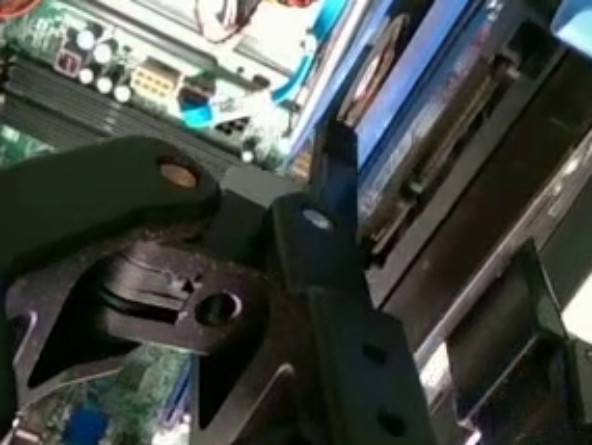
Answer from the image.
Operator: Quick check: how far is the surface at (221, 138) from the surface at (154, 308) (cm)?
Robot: 31.5 centimetres.
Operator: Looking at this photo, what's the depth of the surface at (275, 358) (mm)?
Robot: 99 millimetres.
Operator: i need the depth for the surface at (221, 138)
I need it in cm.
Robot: 41.9 centimetres.
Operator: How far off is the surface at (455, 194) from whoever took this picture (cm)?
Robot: 13.4 centimetres.
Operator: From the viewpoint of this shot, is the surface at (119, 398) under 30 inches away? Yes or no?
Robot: Yes.
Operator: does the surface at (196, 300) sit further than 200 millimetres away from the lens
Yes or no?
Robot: No.
